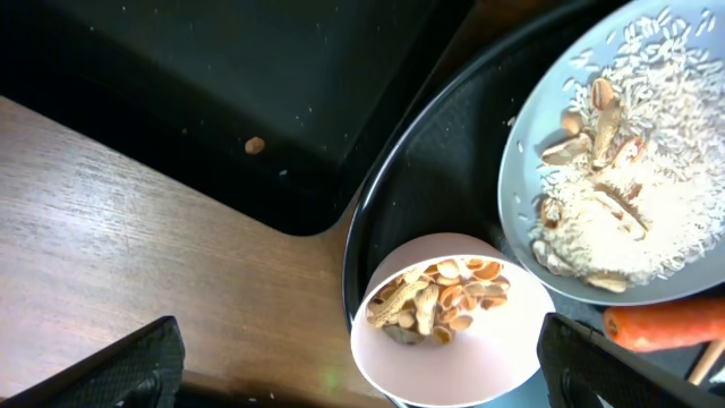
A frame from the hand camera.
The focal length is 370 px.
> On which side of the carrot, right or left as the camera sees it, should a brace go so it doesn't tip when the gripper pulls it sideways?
Left.
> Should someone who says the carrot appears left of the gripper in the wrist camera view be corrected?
Yes.
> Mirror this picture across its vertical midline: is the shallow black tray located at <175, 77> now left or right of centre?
Right.
